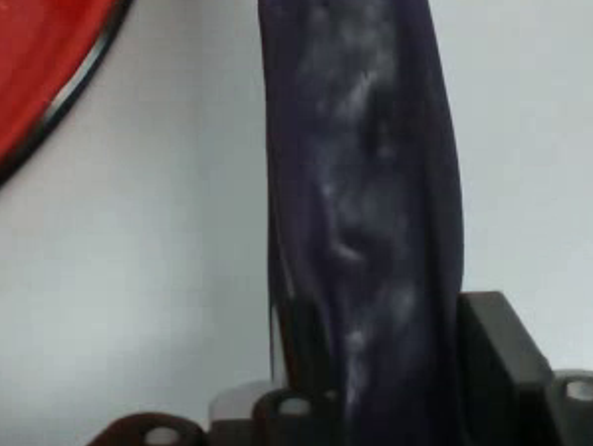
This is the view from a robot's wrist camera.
Looking through the camera, pixel (x=244, y=379) is about 10.9 inches away.
The camera sees pixel (x=379, y=117) at a depth of 7.8 inches.
Between the eggplant located at (x=359, y=149) and pixel (x=80, y=405), the distance is 4.5 inches.
The distance from pixel (x=161, y=56) to pixel (x=205, y=0) is 0.7 inches.
Seen from the camera, the eggplant located at (x=359, y=149) lies at a depth of 7.8 inches.
From the lens, pixel (x=461, y=367) is about 7.6 inches away.
From where the picture was taken, pixel (x=80, y=405) is about 10.8 inches away.
